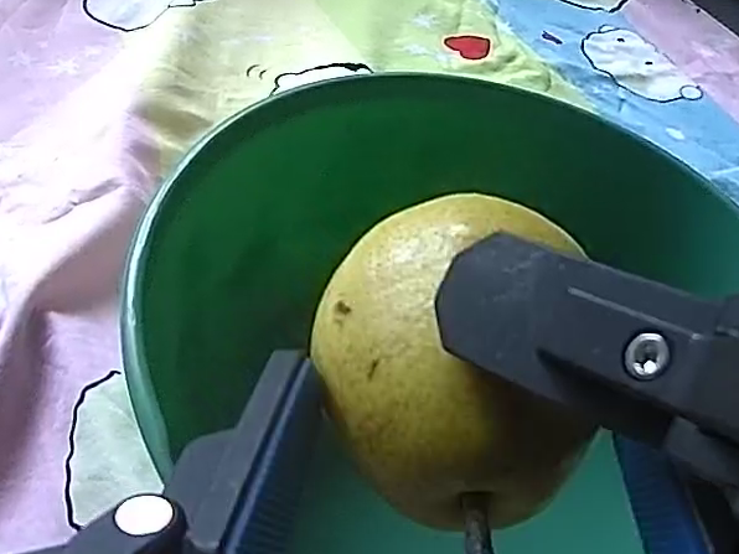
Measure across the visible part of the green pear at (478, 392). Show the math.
Actual size ≈ 4.5 cm
Edge pixels: (317, 309), (583, 446)
Apparent size = √((583 - 317)² + (446 - 309)²) = 299 px
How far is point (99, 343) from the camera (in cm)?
20.2
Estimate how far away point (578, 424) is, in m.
0.106
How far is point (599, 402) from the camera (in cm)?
8.1
